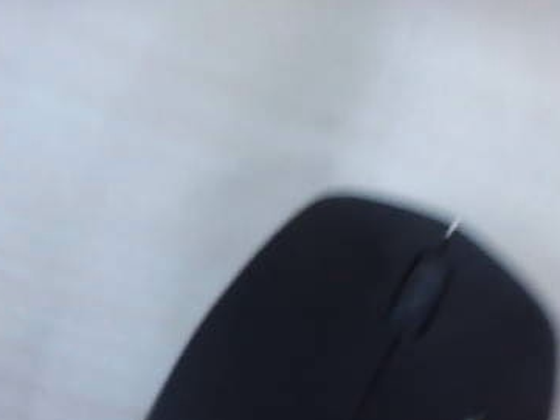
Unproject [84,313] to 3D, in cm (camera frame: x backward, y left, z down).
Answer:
(-15.2, 4.1, 2.2)

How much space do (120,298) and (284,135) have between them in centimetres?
5.6

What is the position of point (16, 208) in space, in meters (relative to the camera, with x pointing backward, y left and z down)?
(-0.161, 0.060, 0.000)

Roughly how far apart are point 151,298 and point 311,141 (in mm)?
54

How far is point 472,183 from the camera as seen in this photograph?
0.172 m

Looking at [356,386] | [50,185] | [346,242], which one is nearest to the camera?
[356,386]

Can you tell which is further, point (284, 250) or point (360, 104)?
point (360, 104)

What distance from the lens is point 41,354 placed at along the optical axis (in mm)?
147

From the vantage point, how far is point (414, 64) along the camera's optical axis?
0.611ft

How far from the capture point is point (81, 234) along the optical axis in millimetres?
159

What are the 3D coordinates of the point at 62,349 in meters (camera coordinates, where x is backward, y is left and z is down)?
(-0.148, 0.045, 0.029)

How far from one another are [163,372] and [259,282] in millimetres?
31

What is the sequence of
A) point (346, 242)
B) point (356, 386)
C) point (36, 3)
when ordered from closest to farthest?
point (356, 386), point (346, 242), point (36, 3)

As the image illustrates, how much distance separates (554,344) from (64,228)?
10.5 centimetres

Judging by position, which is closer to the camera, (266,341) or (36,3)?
(266,341)

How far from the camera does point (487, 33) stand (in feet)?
0.632

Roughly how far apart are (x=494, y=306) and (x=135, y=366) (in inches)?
2.83

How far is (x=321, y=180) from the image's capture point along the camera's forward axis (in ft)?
0.555

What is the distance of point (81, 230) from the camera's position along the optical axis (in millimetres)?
159

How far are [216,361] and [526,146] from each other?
0.327ft

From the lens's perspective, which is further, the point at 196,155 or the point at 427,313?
the point at 196,155

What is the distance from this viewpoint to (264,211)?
16.5cm

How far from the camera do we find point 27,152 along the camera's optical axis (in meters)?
0.167
